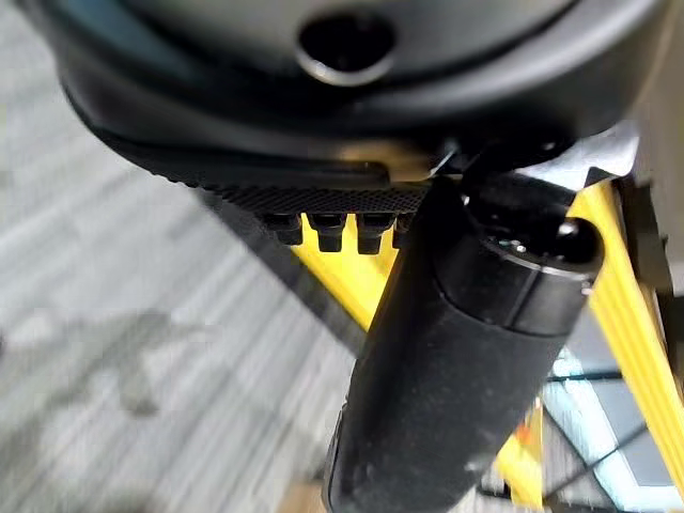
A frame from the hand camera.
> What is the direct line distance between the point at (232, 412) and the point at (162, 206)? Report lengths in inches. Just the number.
17.1
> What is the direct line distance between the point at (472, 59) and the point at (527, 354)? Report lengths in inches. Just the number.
2.1
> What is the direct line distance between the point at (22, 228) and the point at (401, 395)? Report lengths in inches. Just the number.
26.6
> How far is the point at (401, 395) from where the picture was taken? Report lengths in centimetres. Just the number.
7.4
